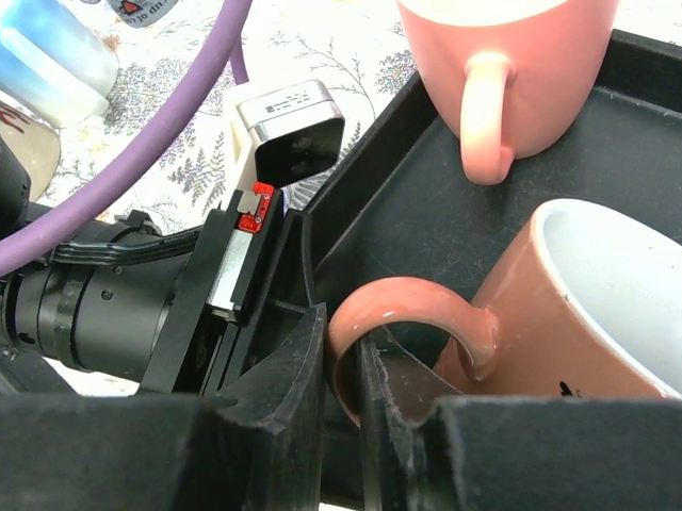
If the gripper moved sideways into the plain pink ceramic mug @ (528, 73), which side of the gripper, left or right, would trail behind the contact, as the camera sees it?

left

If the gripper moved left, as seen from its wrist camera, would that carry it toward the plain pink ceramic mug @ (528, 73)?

no

